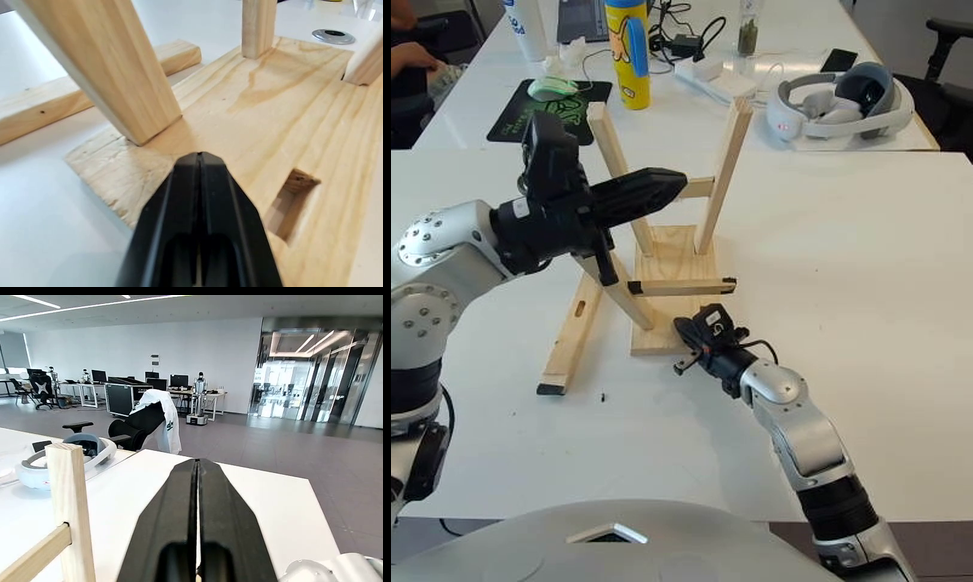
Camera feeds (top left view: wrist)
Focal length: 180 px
Query: Find the distance between point [353, 108] and the camera. (in cm) Just the number.
Result: 13.0
Query: Work out how far point [195, 63] is from the camera's viewpoint. (in cm) Just the number.
Result: 23.4
Query: How far is the short leg near [111, 66] from where the picture was taken in cm? Just the number.
Result: 9.0
Query: which of point [148, 207] and point [351, 191] does the camera see from farther away
Result: point [351, 191]
